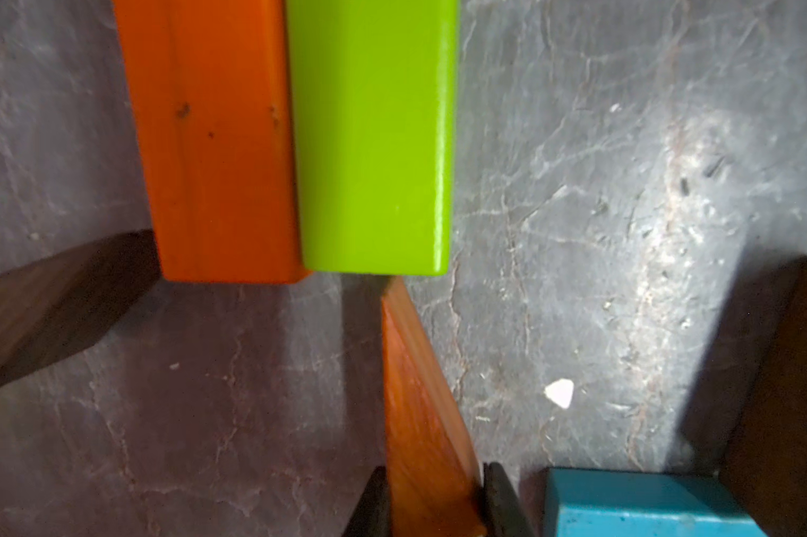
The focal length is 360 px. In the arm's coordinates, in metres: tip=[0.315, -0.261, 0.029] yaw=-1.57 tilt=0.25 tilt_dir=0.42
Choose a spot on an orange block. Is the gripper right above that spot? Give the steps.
Orange block: pixel (213, 130)
Going straight down, the gripper lands at: (437, 483)
Gap right in the image ≈ -0.041 m
Gap up in the image ≈ 0.082 m
Image right, in the arm's axes = (cos(yaw), sin(yaw)) = (cos(-1.57), sin(-1.57)) = (0.001, -1.000)
Image up, in the arm's axes = (-sin(yaw), cos(yaw)) = (1.000, 0.001)
Move = gap right × image right + gap up × image up = -0.041 × (0.001, -1.000) + 0.082 × (1.000, 0.001) = (0.082, 0.041) m
New position = tip + move = (0.315, -0.261) + (0.082, 0.041) = (0.397, -0.220) m
Distance to move = √(0.082² + 0.041²) = 0.092 m
Lined up (within 0.02 m)? 0.092 ≥ 0.02, so no
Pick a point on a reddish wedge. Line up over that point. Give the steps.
Reddish wedge: pixel (422, 433)
Going straight down, the gripper lands at: (437, 483)
Gap right in the image ≈ -0.002 m
Gap up in the image ≈ 0.023 m
Image right, in the arm's axes = (cos(yaw), sin(yaw)) = (cos(-1.57), sin(-1.57)) = (0.001, -1.000)
Image up, in the arm's axes = (-sin(yaw), cos(yaw)) = (1.000, 0.001)
Move = gap right × image right + gap up × image up = -0.002 × (0.001, -1.000) + 0.023 × (1.000, 0.001) = (0.023, 0.002) m
New position = tip + move = (0.315, -0.261) + (0.023, 0.002) = (0.338, -0.259) m
Distance to move = √(0.023² + 0.002²) = 0.023 m
Lined up before moving (within 0.02 m)? 0.023 ≥ 0.02, so no
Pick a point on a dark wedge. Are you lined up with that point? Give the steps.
Dark wedge: pixel (41, 306)
Going straight down, the gripper lands at: (437, 483)
Gap right in the image ≈ -0.088 m
Gap up in the image ≈ 0.048 m
Image right, in the arm's axes = (cos(yaw), sin(yaw)) = (cos(-1.57), sin(-1.57)) = (0.001, -1.000)
Image up, in the arm's axes = (-sin(yaw), cos(yaw)) = (1.000, 0.001)
Move = gap right × image right + gap up × image up = -0.088 × (0.001, -1.000) + 0.048 × (1.000, 0.001) = (0.048, 0.088) m
New position = tip + move = (0.315, -0.261) + (0.048, 0.088) = (0.363, -0.173) m
Distance to move = √(0.048² + 0.088²) = 0.100 m
Lined up (within 0.02 m)? 0.100 ≥ 0.02, so no
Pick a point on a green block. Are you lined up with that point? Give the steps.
Green block: pixel (377, 125)
Going straight down, the gripper lands at: (437, 483)
Gap right in the image ≈ -0.010 m
Gap up in the image ≈ 0.082 m
Image right, in the arm's axes = (cos(yaw), sin(yaw)) = (cos(-1.57), sin(-1.57)) = (0.001, -1.000)
Image up, in the arm's axes = (-sin(yaw), cos(yaw)) = (1.000, 0.001)
Move = gap right × image right + gap up × image up = -0.010 × (0.001, -1.000) + 0.082 × (1.000, 0.001) = (0.082, 0.010) m
New position = tip + move = (0.315, -0.261) + (0.082, 0.010) = (0.397, -0.251) m
Distance to move = √(0.082² + 0.010²) = 0.083 m
Lined up (within 0.02 m)? 0.083 ≥ 0.02, so no
